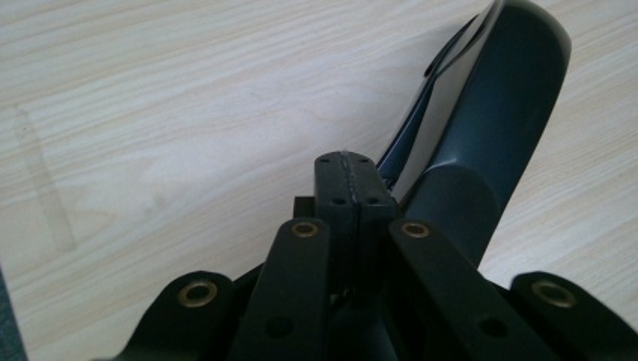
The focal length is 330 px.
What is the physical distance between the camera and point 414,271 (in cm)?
6.4

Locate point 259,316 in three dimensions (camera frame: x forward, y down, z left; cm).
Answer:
(5.3, 2.2, 0.9)

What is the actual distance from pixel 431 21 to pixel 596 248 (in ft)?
0.581

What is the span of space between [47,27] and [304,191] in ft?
0.596

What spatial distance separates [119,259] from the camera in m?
0.171

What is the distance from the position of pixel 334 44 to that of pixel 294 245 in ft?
0.560

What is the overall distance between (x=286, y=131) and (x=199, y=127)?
0.166ft

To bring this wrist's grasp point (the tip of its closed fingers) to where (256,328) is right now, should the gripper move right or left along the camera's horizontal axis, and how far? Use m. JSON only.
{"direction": "left", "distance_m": 0.020}

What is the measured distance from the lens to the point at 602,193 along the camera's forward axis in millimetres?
205

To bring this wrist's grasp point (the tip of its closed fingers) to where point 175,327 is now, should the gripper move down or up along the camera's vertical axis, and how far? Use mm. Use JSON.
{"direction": "down", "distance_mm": 18}

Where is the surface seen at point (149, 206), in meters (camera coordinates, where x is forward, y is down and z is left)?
(0.178, 0.015, 0.092)

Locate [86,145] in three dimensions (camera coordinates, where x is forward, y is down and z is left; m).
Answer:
(0.181, -0.019, 0.129)

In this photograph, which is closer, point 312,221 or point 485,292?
point 485,292

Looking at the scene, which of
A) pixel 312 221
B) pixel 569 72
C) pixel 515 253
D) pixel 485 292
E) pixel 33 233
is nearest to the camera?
pixel 485 292

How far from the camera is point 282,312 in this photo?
5.4 cm

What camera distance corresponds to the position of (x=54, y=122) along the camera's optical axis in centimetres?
18.2

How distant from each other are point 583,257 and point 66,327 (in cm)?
28.9

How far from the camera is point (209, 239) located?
0.177 meters

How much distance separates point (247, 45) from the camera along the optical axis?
20.2cm

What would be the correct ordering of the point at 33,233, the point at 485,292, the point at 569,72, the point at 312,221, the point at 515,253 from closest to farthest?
the point at 485,292
the point at 312,221
the point at 33,233
the point at 515,253
the point at 569,72

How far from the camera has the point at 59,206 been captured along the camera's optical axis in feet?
0.567

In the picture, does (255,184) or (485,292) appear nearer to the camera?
(485,292)

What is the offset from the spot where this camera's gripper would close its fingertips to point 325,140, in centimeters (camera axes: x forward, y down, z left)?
(8.2, -3.0, 0.6)

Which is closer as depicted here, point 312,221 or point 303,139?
point 312,221

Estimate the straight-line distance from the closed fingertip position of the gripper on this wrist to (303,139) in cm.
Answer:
8.9

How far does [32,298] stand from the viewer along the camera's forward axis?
0.534 ft

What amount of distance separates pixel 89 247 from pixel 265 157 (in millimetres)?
104
